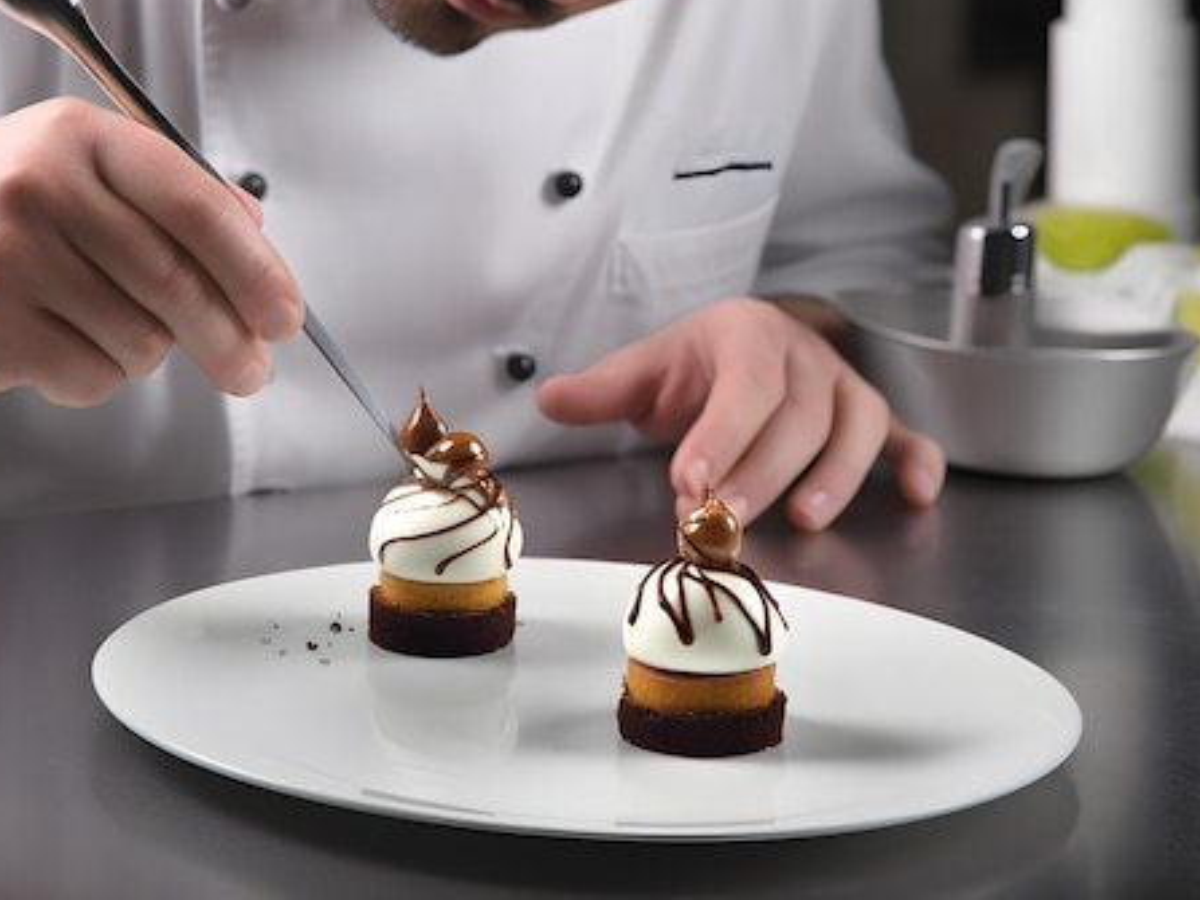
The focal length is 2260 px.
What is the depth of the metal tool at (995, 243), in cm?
149.9
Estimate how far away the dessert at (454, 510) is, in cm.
109.1
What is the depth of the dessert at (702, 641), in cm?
97.3
